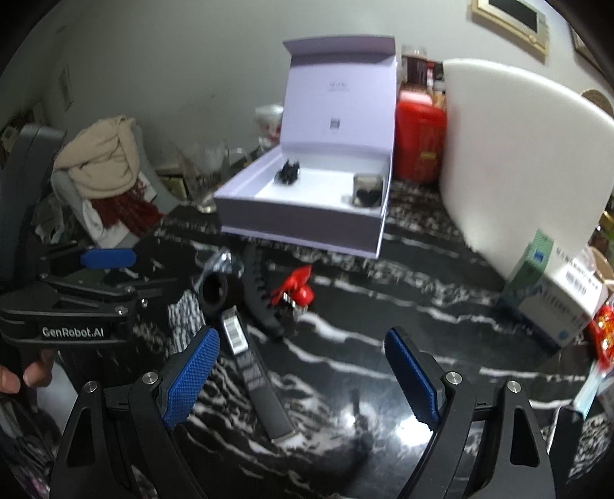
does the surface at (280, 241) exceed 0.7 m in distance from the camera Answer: No
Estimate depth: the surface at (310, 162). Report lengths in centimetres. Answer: About 44.6 cm
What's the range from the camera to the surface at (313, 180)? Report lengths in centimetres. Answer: About 41.9 cm
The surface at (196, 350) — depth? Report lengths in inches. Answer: About 3.5 in
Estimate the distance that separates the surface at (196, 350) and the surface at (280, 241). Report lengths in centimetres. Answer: About 22.8 cm
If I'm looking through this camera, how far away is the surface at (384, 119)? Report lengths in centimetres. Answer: About 35.7 cm
